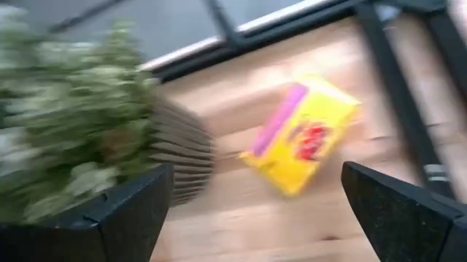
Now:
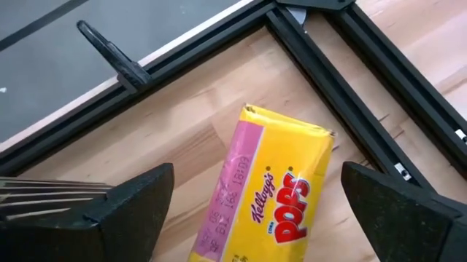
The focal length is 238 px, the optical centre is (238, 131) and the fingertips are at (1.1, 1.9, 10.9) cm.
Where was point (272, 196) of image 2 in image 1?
[303, 132]
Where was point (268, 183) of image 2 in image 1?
[304, 123]
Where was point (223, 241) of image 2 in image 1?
[264, 149]
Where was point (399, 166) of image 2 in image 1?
[432, 167]
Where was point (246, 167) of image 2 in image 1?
[291, 111]
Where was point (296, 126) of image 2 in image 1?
[335, 95]
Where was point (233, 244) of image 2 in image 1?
[269, 152]
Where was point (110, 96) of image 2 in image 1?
[211, 49]
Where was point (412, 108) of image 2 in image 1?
out of view
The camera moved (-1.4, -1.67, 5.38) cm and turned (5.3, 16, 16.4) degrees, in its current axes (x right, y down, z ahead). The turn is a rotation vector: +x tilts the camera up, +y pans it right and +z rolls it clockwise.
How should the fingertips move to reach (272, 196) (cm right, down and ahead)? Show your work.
Same point in image 1: (303, 132)
Lens distortion: small
Corrected for the turn = (303, 132) rotated by (-5.3, -16, -16.4) degrees = (237, 145)
Disparity in y = 145 − 196 = -51 px
Pixels from centre = 145 − 131 = 14 px
Depth = (focal length × move down − pixels from centre × move ahead) ÷ disparity = (238 × (-1.67) − 14 × 5.38) ÷ (-51) = (-397.46 − 75.32) ÷ (-51) = -472.78 ÷ (-51) = 9.3 cm
Right of the camera = (x − centre x) × depth ÷ focal length = (272 − 238) × 9.3 ÷ 238 = 1.3 cm
Down from the camera = (y − centre y) × depth ÷ focal length = (196 − 131) × 9.3 ÷ 238 = 2.5 cm
From the fingertips = (right, down, depth) − fingertips = (1.3, 2.5, 9.3) − (1.1, 1.9, 10.9) = (0.2, 0.6, -1.6) cm
Between the fingers? yes
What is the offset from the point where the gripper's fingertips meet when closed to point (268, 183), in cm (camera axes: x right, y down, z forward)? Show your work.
Same point in image 1: (304, 123)
Lens distortion: small
Corrected for the turn = (304, 123) rotated by (-5.3, -16, -16.4) degrees = (235, 136)
Disparity in y = 136 − 183 = -47 px
Pixels from centre = 136 − 131 = 5 px
Depth = (focal length × move down − pixels from centre × move ahead) ÷ disparity = (238 × (-1.67) − 5 × 5.38) ÷ (-47) = (-397.46 − 26.9) ÷ (-47) = -424.36 ÷ (-47) = 9.0 cm
Right of the camera = (x − centre x) × depth ÷ focal length = (268 − 238) × 9.0 ÷ 238 = 1.1 cm
Down from the camera = (y − centre y) × depth ÷ focal length = (183 − 131) × 9.0 ÷ 238 = 2.0 cm
From the fingertips = (right, down, depth) − fingertips = (1.1, 2.0, 9.0) − (1.1, 1.9, 10.9) = (0.0, 0.1, -1.9) cm
Between the fingers? yes
